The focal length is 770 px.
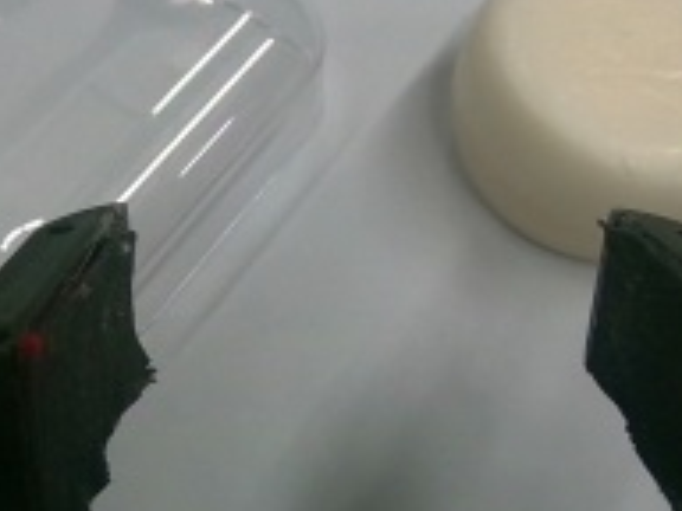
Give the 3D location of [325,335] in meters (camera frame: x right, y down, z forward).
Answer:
(-0.003, 0.016, 0.154)

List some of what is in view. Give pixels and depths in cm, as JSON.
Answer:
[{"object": "soap", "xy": [641, 94], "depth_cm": 13.7}]

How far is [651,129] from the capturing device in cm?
13.5

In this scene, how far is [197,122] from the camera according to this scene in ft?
0.570

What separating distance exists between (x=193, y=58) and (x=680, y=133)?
0.352 ft

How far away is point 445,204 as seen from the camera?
0.168m

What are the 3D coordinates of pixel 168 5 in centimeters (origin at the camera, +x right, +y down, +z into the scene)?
(-4.3, -6.2, 18.8)

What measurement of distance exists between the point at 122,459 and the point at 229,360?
0.089 ft

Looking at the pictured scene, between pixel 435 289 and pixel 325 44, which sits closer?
pixel 435 289

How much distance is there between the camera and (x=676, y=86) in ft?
0.454

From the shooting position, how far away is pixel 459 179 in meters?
0.170

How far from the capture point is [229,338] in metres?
0.153

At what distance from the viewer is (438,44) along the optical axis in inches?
7.32

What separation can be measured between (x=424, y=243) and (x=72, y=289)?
97 mm

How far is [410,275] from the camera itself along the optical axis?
0.160m

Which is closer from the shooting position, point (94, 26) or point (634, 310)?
point (634, 310)

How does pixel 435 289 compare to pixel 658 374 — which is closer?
pixel 658 374

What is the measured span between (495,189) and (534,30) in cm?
3.1
